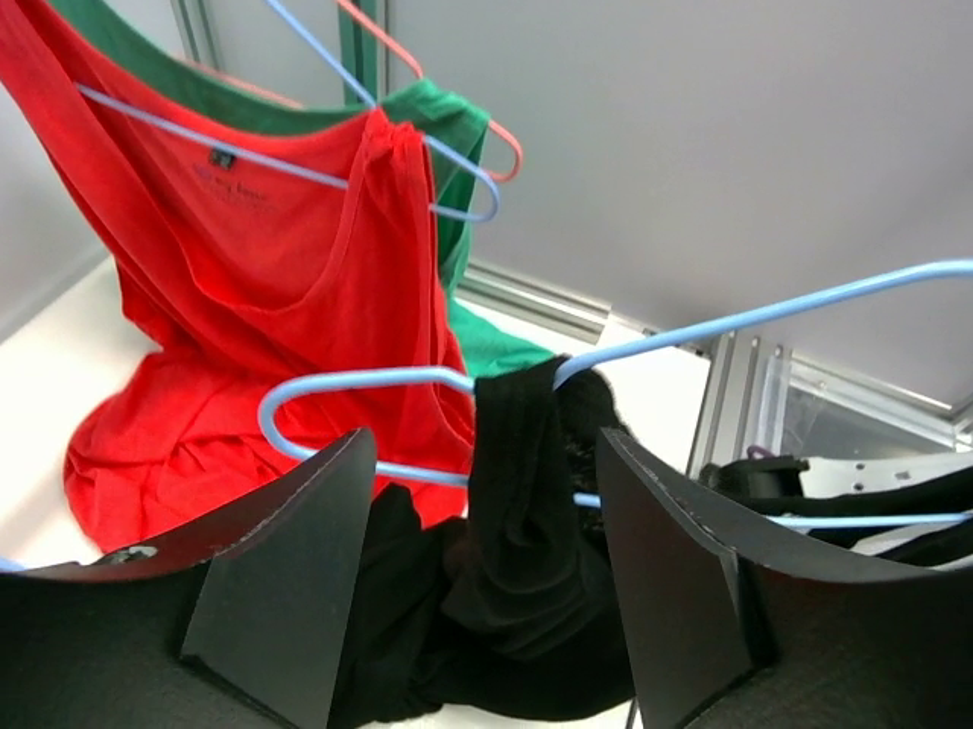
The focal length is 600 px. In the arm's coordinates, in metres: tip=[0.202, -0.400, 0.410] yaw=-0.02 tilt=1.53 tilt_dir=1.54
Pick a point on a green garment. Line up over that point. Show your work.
Green garment: pixel (444, 114)
Spot straight below the gripper: (439, 687)
Error right in the image ≈ -0.019 m
Error up in the image ≈ 0.285 m
Image right, in the arm's axes = (cos(yaw), sin(yaw)) = (cos(-0.02), sin(-0.02)) = (1.000, -0.020)
Image up, in the arm's axes = (-sin(yaw), cos(yaw)) = (0.020, 1.000)
Move = error right * image right + error up * image up = -0.019 * (1.000, -0.020) + 0.285 * (0.020, 1.000) = (-0.013, 0.285) m
New position = tip + move = (0.202, -0.400) + (-0.013, 0.285) = (0.189, -0.115) m
Length of the move = sqrt((-0.013)^2 + 0.285^2) = 0.285 m
Lined up before moving (within 0.02 m)? 0.285 >= 0.02, so no
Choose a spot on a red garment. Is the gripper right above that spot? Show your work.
Red garment: pixel (265, 277)
Spot straight below the gripper: (439, 687)
Error right in the image ≈ -0.153 m
Error up in the image ≈ 0.267 m
Image right, in the arm's axes = (cos(yaw), sin(yaw)) = (cos(-0.02), sin(-0.02)) = (1.000, -0.020)
Image up, in the arm's axes = (-sin(yaw), cos(yaw)) = (0.020, 1.000)
Move = error right * image right + error up * image up = -0.153 * (1.000, -0.020) + 0.267 * (0.020, 1.000) = (-0.148, 0.270) m
New position = tip + move = (0.202, -0.400) + (-0.148, 0.270) = (0.054, -0.130) m
Length of the move = sqrt((-0.148)^2 + 0.270^2) = 0.308 m
Lined up (within 0.02 m)? 0.308 >= 0.02, so no
